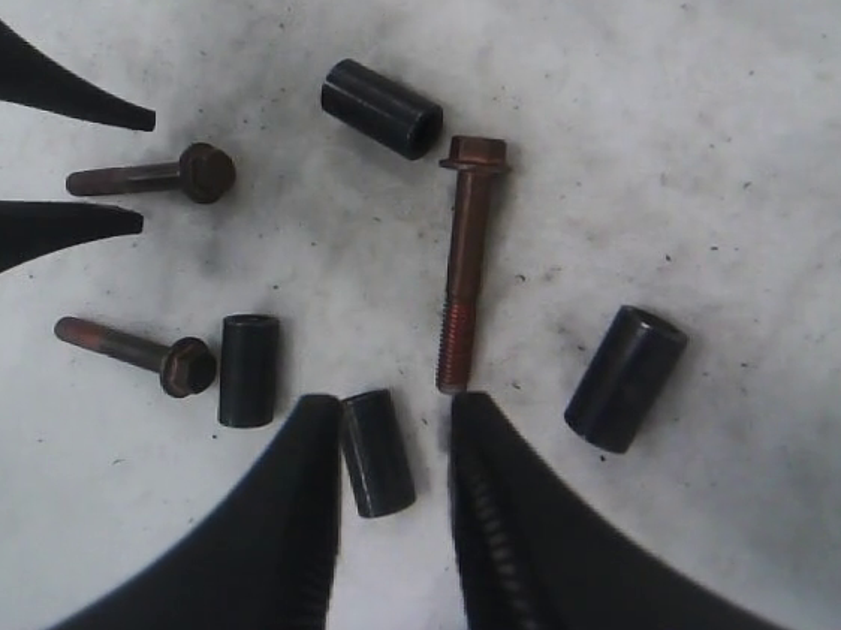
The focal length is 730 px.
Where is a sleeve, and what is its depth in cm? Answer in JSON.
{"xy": [377, 452], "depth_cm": 21.1}
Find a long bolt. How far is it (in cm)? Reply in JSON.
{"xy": [469, 261], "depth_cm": 20.2}
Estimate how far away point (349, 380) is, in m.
0.230
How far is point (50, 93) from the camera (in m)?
0.205
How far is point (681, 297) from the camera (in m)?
0.187
